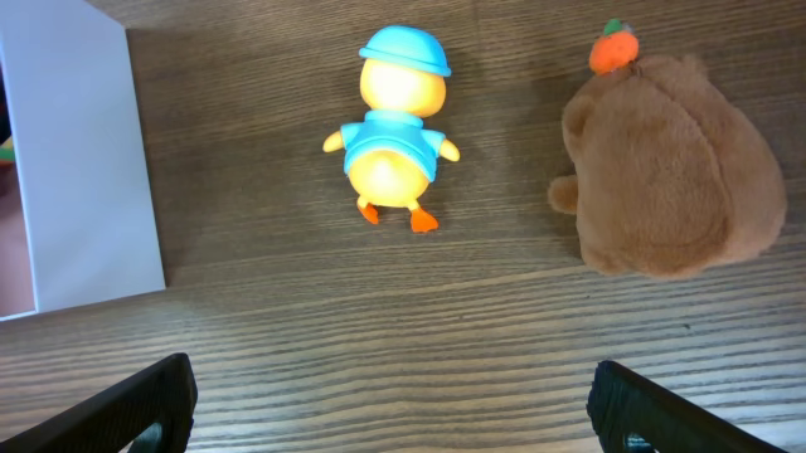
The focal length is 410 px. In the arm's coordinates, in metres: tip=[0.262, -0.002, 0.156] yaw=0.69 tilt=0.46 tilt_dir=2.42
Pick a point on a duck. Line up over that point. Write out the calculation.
Duck: at (393, 149)
Going straight down, the gripper lands at: (421, 287)
Error right in the picture ≈ -0.013 m
Error up in the picture ≈ 0.080 m
Picture right, in the arm's axes = (cos(yaw), sin(yaw)) = (cos(0.69), sin(0.69)) = (0.771, 0.637)
Picture up, in the arm's axes = (-sin(yaw), cos(yaw)) = (-0.637, 0.771)
Move = error right · picture right + error up · picture up = -0.013 · (0.771, 0.637) + 0.080 · (-0.637, 0.771) = (-0.061, 0.053) m
Target = tip + move = (0.262, -0.002) + (-0.061, 0.053) = (0.201, 0.051) m
Distance to move = √((-0.061)² + 0.053²) = 0.081 m
Lined up to begin with (within 0.02 m)? 0.081 ≥ 0.02, so no
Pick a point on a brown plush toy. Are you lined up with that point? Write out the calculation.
Brown plush toy: at (673, 195)
Going straight down, the gripper lands at: (421, 287)
Error right in the picture ≈ 0.110 m
Error up in the picture ≈ 0.050 m
Picture right, in the arm's axes = (cos(yaw), sin(yaw)) = (cos(0.69), sin(0.69)) = (0.771, 0.637)
Picture up, in the arm's axes = (-sin(yaw), cos(yaw)) = (-0.637, 0.771)
Move = error right · picture right + error up · picture up = 0.110 · (0.771, 0.637) + 0.050 · (-0.637, 0.771) = (0.053, 0.109) m
Target = tip + move = (0.262, -0.002) + (0.053, 0.109) = (0.315, 0.107) m
Distance to move = √(0.053² + 0.109²) = 0.121 m
Lined up (within 0.02 m)? 0.121 ≥ 0.02, so no
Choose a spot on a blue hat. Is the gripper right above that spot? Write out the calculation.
Blue hat: at (404, 45)
Going straight down, the gripper lands at: (421, 287)
Error right in the picture ≈ -0.007 m
Error up in the picture ≈ 0.137 m
Picture right, in the arm's axes = (cos(yaw), sin(yaw)) = (cos(0.69), sin(0.69)) = (0.771, 0.637)
Picture up, in the arm's axes = (-sin(yaw), cos(yaw)) = (-0.637, 0.771)
Move = error right · picture right + error up · picture up = -0.007 · (0.771, 0.637) + 0.137 · (-0.637, 0.771) = (-0.093, 0.101) m
Target = tip + move = (0.262, -0.002) + (-0.093, 0.101) = (0.169, 0.099) m
Distance to move = √((-0.093)² + 0.101²) = 0.137 m
Lined up (within 0.02 m)? 0.137 ≥ 0.02, so no
